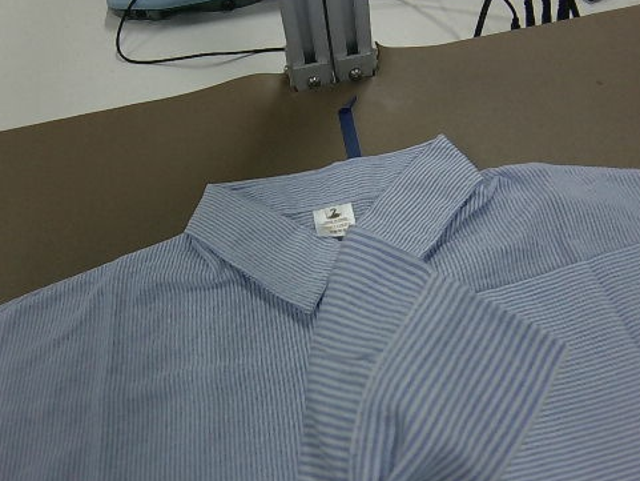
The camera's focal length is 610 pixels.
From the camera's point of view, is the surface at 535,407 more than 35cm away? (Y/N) N.
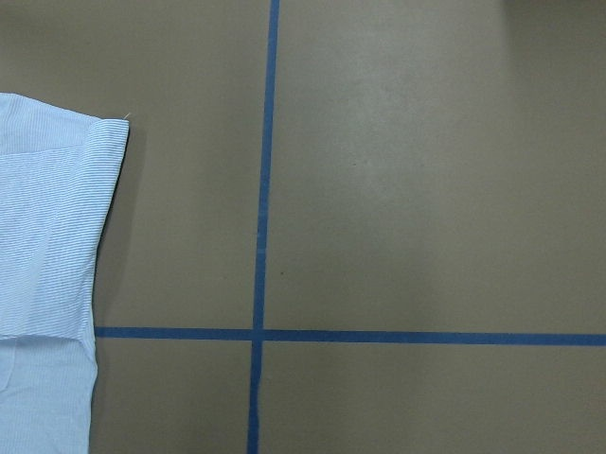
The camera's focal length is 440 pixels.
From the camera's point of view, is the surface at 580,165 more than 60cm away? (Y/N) N.
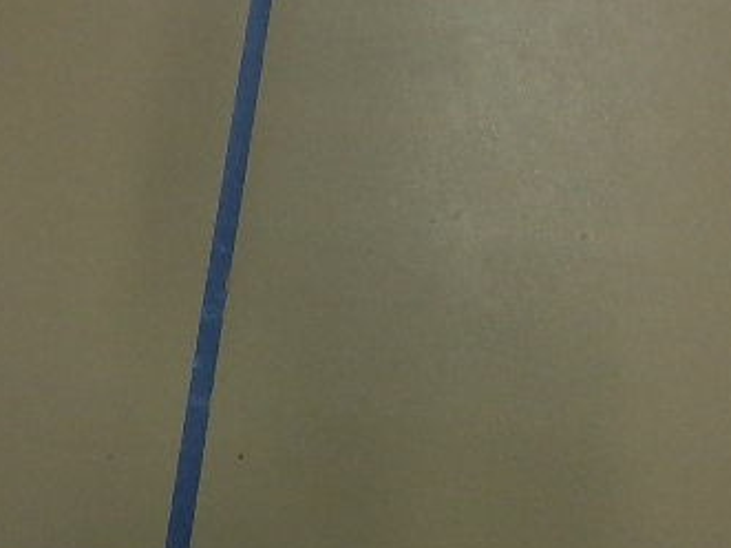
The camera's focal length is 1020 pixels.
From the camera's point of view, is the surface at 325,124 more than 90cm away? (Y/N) N.
